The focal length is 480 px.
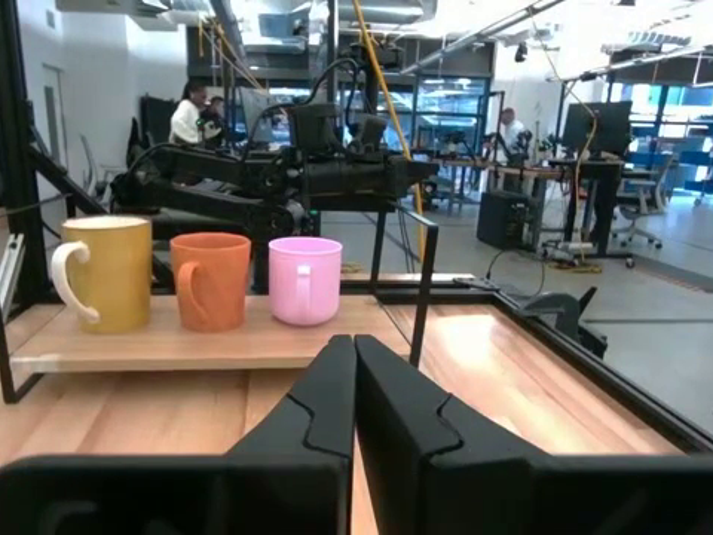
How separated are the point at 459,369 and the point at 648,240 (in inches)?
227.61

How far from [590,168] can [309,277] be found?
14.803 feet

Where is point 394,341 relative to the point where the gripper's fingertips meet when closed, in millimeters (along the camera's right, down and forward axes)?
(40, 61, 427)

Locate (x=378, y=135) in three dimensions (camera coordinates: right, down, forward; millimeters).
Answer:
(30, -191, 711)

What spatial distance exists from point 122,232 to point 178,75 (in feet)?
18.170

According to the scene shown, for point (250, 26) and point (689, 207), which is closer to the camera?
point (250, 26)

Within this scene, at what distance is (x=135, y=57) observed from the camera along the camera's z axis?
5.107 m

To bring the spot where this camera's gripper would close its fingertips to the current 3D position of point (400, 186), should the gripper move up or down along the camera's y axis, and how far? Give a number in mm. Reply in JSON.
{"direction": "up", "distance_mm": 130}

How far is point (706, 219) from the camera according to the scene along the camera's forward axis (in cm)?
615.6

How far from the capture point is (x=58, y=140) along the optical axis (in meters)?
4.799

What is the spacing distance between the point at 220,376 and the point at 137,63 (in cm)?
565.1

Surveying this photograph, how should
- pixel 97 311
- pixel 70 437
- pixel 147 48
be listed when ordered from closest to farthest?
1. pixel 70 437
2. pixel 97 311
3. pixel 147 48

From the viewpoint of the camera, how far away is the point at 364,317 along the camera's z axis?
0.601 metres

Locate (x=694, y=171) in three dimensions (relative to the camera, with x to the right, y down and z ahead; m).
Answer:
(3.869, -1.101, 5.911)

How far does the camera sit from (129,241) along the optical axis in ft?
1.584

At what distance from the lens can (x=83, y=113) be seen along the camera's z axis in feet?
16.106

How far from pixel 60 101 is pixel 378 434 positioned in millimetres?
5894

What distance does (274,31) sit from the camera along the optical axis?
195.04 inches

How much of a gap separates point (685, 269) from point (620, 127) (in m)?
1.497

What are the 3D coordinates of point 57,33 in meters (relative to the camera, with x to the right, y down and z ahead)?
(-3.081, -2.415, 4.699)

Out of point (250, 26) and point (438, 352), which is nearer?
point (438, 352)

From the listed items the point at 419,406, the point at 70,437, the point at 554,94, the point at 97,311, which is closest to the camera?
the point at 419,406

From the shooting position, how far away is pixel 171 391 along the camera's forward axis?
482 mm

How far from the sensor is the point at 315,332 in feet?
1.794

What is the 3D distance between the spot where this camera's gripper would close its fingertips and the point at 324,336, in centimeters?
43.0

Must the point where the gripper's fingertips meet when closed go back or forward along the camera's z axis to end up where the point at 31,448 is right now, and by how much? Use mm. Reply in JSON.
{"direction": "forward", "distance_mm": 267}
